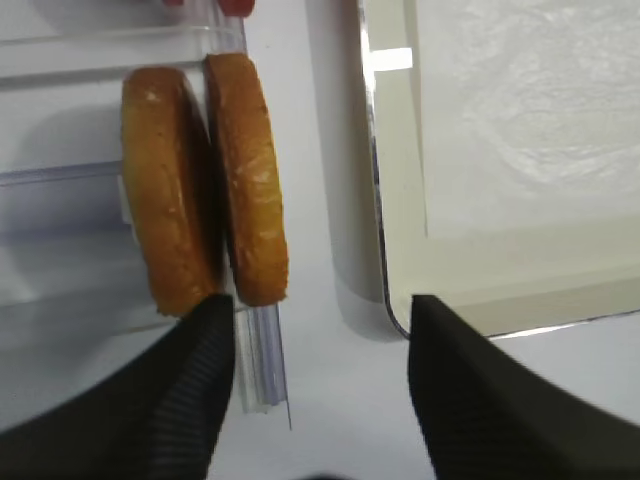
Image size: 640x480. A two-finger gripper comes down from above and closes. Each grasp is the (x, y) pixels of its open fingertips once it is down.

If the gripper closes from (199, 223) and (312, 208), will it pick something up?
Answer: Yes

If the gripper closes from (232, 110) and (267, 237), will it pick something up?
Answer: No

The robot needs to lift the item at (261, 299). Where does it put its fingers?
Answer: [[195, 187], [306, 173]]

